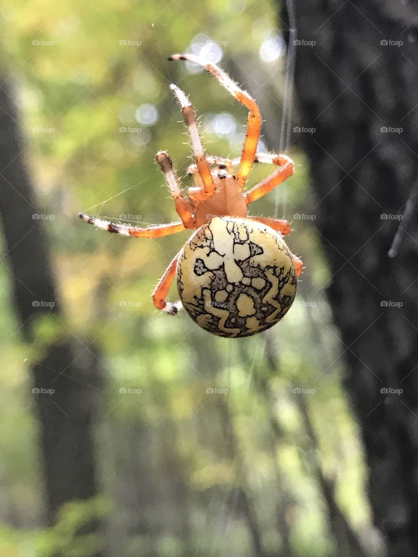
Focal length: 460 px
Q: Estimate the spider @ (224, 232)'s real width, not how big it looks in the image. [inches]
A: 0.8 inches
